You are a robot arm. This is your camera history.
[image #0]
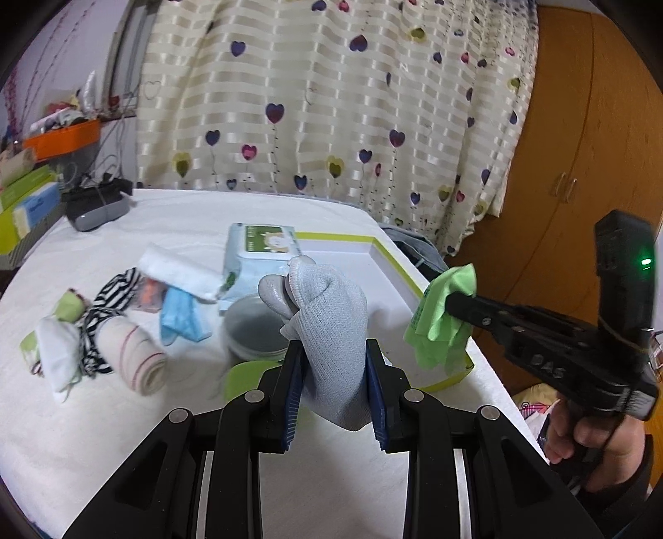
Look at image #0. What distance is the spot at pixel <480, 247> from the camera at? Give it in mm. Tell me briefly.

Around 971 mm.

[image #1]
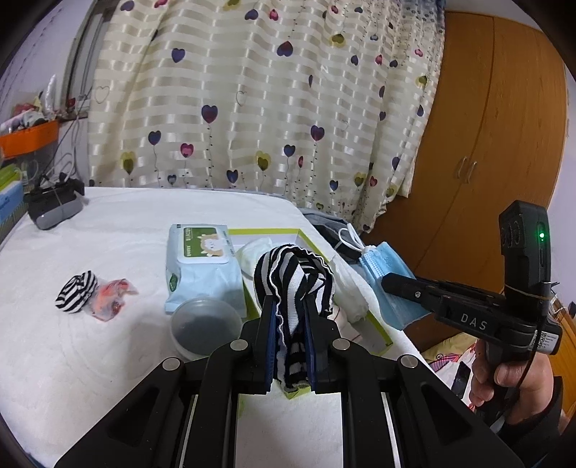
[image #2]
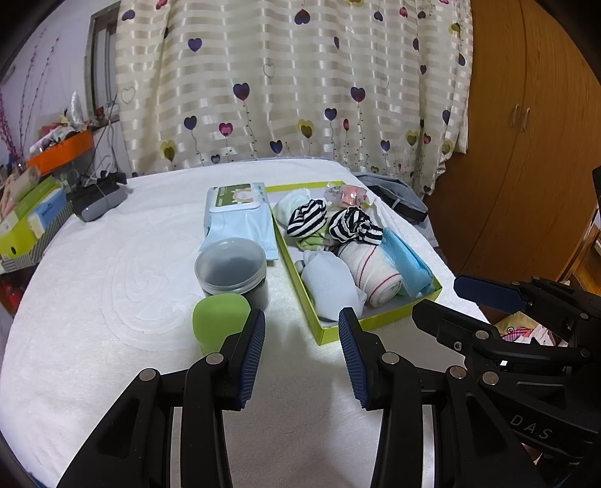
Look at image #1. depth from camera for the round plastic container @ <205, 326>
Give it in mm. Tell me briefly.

Roughly 187 mm from the viewpoint.

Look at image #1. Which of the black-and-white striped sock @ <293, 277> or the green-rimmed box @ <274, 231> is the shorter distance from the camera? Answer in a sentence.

The nearer one is the black-and-white striped sock.

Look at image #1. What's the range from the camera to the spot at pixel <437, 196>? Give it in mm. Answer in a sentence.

The depth is 808 mm.

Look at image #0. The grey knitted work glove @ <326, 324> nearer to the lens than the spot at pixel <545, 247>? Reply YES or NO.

YES.

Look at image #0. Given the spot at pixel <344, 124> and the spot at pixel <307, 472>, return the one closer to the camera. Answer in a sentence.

The spot at pixel <307, 472> sits closer.

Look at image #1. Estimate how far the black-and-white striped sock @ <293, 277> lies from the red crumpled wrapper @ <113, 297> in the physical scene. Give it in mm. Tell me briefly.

Roughly 228 mm in a straight line.

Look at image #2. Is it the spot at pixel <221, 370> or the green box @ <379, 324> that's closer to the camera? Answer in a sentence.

The spot at pixel <221, 370> is closer to the camera.

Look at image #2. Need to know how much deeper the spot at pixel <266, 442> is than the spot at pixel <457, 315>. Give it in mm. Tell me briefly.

42 mm behind.

